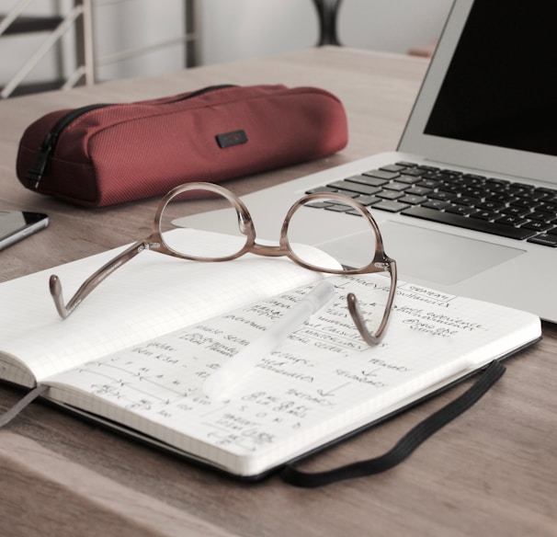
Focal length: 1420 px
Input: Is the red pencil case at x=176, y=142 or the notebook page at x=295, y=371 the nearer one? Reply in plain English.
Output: Closer: the notebook page
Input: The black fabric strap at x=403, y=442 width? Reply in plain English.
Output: Best guess: 0.7 centimetres.
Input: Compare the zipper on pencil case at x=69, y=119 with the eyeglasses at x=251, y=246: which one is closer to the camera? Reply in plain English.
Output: The eyeglasses is the nearer one.
